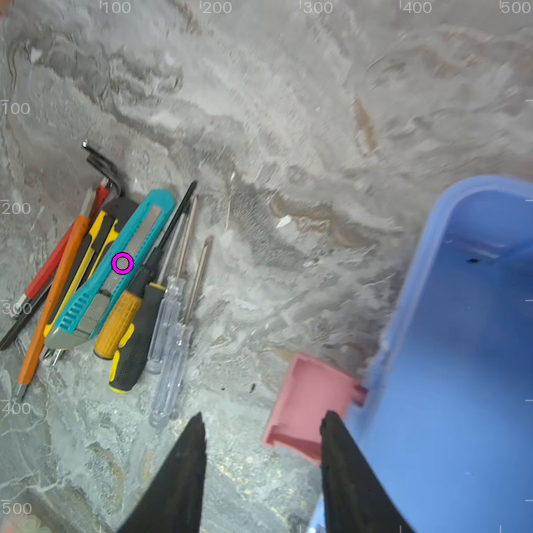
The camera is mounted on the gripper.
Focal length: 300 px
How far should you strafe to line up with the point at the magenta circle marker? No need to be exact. 12 centimeters left.
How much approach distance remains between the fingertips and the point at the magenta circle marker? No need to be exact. Around 18 centimeters forward.
